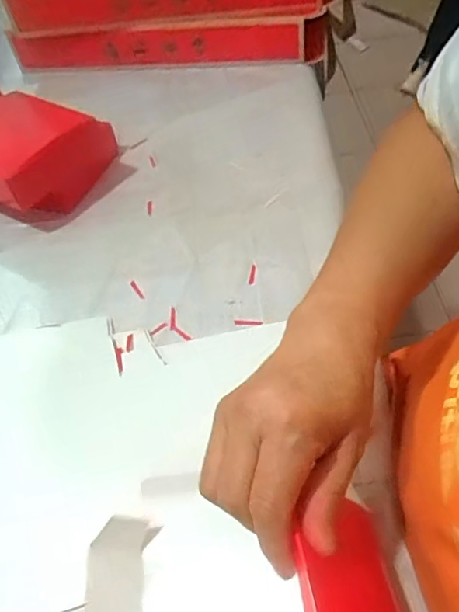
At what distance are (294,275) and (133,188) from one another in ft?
0.786

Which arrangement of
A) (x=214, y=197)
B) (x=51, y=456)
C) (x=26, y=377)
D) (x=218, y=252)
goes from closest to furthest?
(x=51, y=456), (x=26, y=377), (x=218, y=252), (x=214, y=197)

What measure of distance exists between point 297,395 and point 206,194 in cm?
43.4

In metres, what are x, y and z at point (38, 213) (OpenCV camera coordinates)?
(-0.213, -0.095, 0.647)

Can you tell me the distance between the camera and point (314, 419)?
245 mm

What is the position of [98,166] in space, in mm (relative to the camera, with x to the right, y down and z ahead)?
(-153, -155, 686)

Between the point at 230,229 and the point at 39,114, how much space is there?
0.256 m

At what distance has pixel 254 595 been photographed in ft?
1.113

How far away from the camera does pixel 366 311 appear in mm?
299

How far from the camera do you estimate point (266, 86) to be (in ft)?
2.702

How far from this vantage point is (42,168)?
1.956 ft

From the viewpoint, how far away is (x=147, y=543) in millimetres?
353

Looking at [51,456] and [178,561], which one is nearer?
[178,561]

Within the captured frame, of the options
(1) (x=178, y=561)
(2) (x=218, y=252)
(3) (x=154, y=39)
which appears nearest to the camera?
(1) (x=178, y=561)

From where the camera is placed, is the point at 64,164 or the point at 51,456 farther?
the point at 64,164

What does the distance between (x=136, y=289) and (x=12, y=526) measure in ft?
0.851

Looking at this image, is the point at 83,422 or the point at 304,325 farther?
the point at 83,422

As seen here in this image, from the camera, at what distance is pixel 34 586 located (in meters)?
0.346

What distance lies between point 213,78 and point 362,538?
710mm

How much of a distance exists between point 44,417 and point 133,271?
0.189 metres

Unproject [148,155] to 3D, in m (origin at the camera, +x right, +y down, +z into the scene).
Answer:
(-0.097, -0.176, 0.716)

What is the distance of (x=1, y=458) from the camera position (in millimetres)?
416

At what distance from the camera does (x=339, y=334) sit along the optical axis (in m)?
0.291
